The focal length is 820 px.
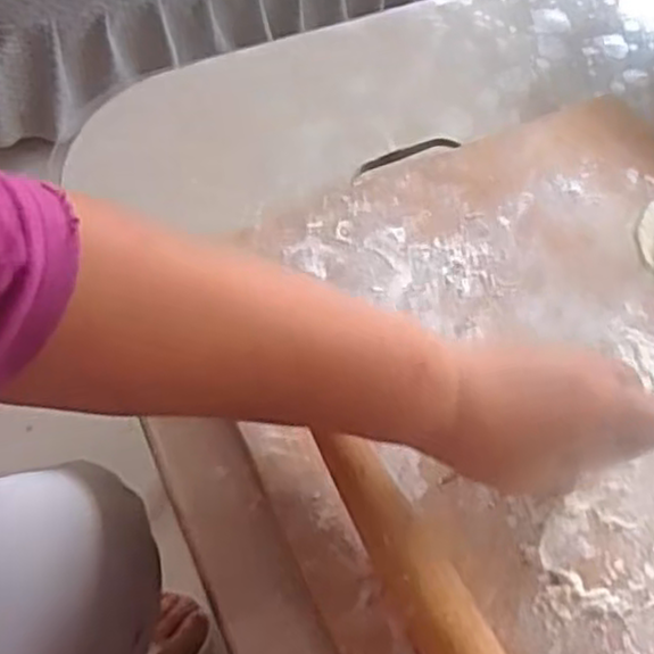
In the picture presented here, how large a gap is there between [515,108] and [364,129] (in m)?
0.127

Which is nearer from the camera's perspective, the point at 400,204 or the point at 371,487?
the point at 371,487

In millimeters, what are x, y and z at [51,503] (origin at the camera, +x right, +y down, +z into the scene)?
(-142, 87, 467)

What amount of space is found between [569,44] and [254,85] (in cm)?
27.0

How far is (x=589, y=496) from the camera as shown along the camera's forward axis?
0.427 m

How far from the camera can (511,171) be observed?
541 mm

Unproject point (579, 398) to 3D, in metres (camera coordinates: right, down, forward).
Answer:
(0.109, 0.030, 0.355)

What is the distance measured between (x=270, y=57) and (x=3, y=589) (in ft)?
1.285

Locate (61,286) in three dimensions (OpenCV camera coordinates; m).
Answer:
(-0.084, -0.015, 0.272)

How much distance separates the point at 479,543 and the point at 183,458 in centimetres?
15.8

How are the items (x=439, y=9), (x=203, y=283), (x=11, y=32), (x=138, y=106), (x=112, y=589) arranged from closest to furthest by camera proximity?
(x=203, y=283) < (x=112, y=589) < (x=138, y=106) < (x=439, y=9) < (x=11, y=32)

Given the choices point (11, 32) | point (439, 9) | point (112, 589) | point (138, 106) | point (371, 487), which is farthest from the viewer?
point (11, 32)

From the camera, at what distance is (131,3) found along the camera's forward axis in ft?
3.229

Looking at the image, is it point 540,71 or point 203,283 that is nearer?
point 203,283

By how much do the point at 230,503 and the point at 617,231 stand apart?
0.934 ft

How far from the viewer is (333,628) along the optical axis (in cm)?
39.9

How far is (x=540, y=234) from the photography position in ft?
1.680

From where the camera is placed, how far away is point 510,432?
0.349m

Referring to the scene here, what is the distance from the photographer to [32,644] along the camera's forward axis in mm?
442

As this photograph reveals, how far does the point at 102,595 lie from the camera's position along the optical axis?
0.473 metres

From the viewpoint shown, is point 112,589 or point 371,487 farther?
point 112,589

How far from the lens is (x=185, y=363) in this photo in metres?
0.309

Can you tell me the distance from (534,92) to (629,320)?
0.231m
